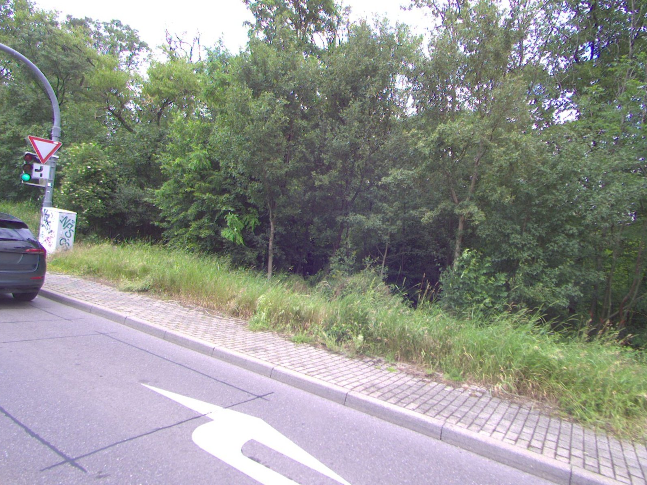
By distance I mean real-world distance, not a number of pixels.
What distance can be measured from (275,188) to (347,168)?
7.38 feet

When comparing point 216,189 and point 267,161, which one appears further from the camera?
point 216,189

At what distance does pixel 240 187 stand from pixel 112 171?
276 inches

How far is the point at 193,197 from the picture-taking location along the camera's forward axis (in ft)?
48.7

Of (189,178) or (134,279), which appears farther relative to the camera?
(189,178)

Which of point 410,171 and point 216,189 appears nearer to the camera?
point 410,171

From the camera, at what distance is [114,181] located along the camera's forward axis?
1756 centimetres

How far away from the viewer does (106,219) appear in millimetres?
18741

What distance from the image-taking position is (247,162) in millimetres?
11921

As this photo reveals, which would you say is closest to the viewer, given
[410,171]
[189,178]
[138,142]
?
[410,171]

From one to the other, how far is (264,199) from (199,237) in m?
3.44

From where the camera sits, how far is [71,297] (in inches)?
291

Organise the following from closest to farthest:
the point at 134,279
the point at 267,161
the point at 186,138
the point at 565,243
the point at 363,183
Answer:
the point at 565,243
the point at 134,279
the point at 267,161
the point at 363,183
the point at 186,138

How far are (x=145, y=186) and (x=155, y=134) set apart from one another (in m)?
2.48

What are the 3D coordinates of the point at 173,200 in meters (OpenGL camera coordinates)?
(-5.53, 1.50, -15.13)

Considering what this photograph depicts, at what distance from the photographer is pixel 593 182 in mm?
8378

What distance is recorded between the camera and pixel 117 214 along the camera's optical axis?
745 inches

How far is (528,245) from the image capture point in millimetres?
9250

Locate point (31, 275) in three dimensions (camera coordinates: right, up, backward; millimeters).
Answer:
(-4541, -506, -6469)

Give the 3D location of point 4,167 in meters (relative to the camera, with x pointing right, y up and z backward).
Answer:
(-15.00, 3.38, -19.79)

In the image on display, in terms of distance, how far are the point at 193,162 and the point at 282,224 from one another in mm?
3507

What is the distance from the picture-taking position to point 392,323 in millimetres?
5581

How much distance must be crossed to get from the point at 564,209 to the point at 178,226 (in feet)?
42.6
